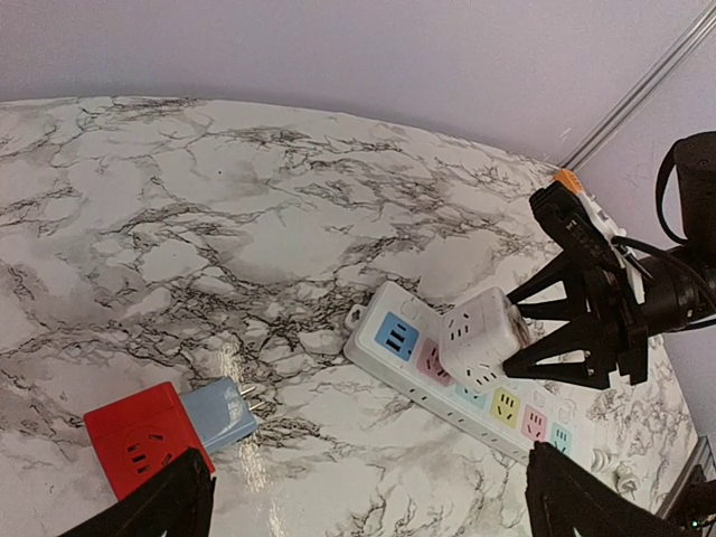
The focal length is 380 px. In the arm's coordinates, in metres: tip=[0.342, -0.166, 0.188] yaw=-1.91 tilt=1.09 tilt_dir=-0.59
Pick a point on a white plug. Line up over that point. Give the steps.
White plug: pixel (483, 330)
Where the gripper would land: (258, 487)
Error right in the picture ≈ 0.126 m
Error up in the picture ≈ 0.103 m
Picture right, in the arm's axes = (cos(yaw), sin(yaw)) = (cos(-1.91), sin(-1.91)) = (-0.333, -0.943)
Picture up, in the arm's axes = (-sin(yaw), cos(yaw)) = (0.943, -0.333)
Move = error right × picture right + error up × picture up = 0.126 × (-0.333, -0.943) + 0.103 × (0.943, -0.333) = (0.055, -0.153) m
New position = tip + move = (0.342, -0.166) + (0.055, -0.153) = (0.397, -0.319) m
Distance to move = √(0.055² + (-0.153)²) = 0.163 m
Already lined up (within 0.02 m)? 0.163 ≥ 0.02, so no
